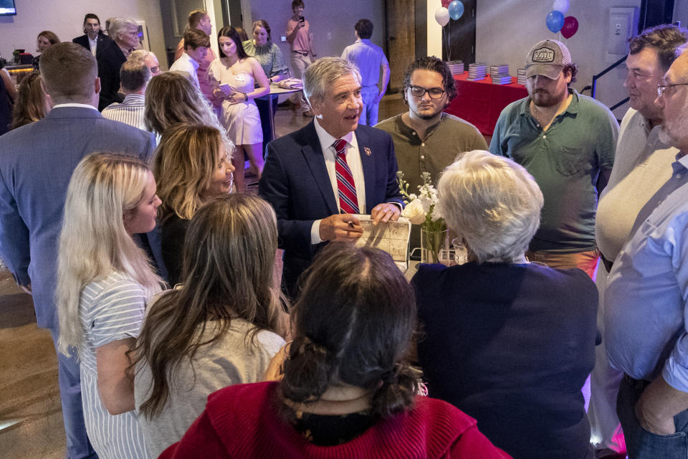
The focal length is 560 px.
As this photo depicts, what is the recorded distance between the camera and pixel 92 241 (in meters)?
1.62

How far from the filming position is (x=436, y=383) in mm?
1402

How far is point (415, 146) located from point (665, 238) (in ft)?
5.05

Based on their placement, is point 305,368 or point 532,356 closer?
point 305,368

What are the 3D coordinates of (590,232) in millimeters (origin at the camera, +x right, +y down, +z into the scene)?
(1261, 16, 2848)

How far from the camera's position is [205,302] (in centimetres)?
130

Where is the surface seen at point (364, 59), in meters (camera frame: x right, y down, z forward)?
(0.25, -2.10, 6.89)

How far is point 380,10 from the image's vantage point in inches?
512

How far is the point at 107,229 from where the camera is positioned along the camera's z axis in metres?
1.64

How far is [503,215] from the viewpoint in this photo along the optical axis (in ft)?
4.69

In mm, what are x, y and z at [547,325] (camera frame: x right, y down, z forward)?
(481, 228, 1316)

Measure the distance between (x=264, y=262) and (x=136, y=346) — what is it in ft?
1.29

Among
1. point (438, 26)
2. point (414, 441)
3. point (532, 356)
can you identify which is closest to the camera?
point (414, 441)

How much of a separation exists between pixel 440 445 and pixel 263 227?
0.69 metres

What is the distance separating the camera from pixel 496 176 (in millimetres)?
1450

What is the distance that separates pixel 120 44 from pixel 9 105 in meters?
1.28

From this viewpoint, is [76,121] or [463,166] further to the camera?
[76,121]

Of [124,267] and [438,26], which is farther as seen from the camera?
[438,26]

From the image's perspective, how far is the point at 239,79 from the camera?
5.64 meters

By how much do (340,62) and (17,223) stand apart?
1.61m

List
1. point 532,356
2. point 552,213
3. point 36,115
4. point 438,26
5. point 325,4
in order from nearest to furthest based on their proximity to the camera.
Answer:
point 532,356 < point 552,213 < point 36,115 < point 438,26 < point 325,4

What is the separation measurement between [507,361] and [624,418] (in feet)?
2.43

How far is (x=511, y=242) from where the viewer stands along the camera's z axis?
55.3 inches
